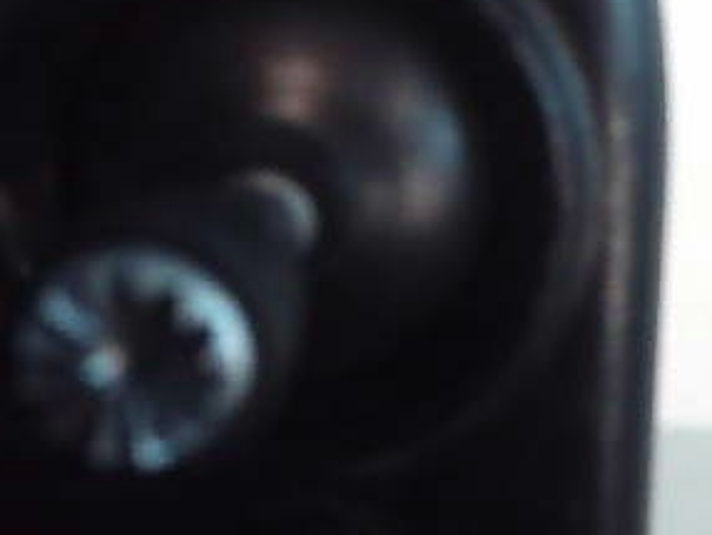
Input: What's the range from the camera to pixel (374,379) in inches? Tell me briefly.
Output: Approximately 2.4 inches.
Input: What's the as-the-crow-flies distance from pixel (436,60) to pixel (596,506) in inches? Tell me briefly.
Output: Somewhere around 1.0 inches.
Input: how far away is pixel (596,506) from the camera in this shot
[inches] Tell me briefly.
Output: About 2.4 inches from the camera.
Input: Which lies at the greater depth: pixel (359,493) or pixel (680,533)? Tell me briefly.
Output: Probably pixel (680,533).
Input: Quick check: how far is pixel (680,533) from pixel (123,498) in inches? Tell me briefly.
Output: Best guess: 2.7 inches.
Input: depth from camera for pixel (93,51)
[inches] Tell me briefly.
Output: Estimated at 2.4 inches.
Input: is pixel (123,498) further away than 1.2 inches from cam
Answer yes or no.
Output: Yes
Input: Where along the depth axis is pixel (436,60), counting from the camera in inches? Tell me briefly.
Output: About 2.2 inches.
